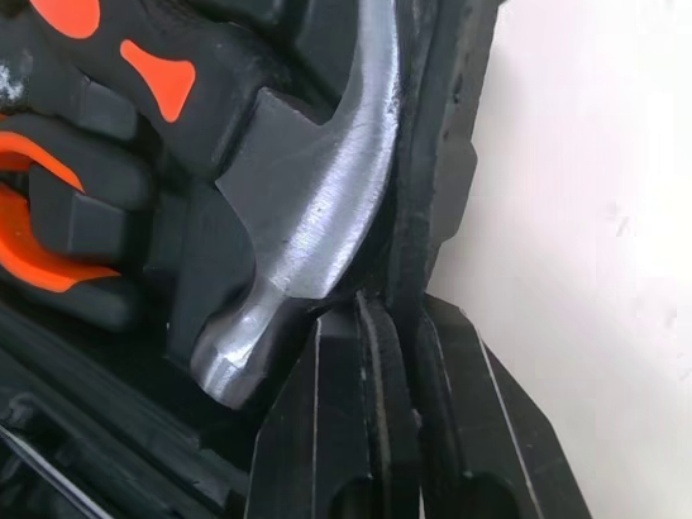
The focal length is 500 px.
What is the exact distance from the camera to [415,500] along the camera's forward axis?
59mm

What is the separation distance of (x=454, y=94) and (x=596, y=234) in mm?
62

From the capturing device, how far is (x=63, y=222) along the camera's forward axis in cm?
12.9

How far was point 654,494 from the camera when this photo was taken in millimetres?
97

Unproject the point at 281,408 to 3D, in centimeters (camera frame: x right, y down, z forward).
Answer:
(-0.9, 2.0, 6.6)

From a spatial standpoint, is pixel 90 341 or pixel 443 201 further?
pixel 90 341

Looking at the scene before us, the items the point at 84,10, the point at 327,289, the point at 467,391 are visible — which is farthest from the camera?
the point at 84,10

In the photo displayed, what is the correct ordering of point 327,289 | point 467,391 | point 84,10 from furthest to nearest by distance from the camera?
point 84,10 > point 327,289 > point 467,391

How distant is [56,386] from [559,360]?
12.1cm

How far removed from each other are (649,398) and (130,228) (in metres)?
0.128

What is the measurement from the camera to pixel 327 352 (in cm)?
7.3

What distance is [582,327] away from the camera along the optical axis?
0.110 metres

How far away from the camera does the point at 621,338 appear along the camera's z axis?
0.349 feet

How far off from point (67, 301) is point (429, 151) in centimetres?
10.2

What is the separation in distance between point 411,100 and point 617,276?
0.067m

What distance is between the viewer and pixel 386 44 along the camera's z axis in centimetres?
7.7

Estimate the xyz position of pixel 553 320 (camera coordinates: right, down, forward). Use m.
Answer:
(0.048, 0.014, 0.113)

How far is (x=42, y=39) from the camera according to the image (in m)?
0.129

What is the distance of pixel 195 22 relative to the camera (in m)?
0.100

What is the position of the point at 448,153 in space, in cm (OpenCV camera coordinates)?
(1.6, -1.7, 7.8)

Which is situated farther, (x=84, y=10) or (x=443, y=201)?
(x=84, y=10)

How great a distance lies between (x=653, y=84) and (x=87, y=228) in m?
0.146

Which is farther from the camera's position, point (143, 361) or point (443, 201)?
point (143, 361)
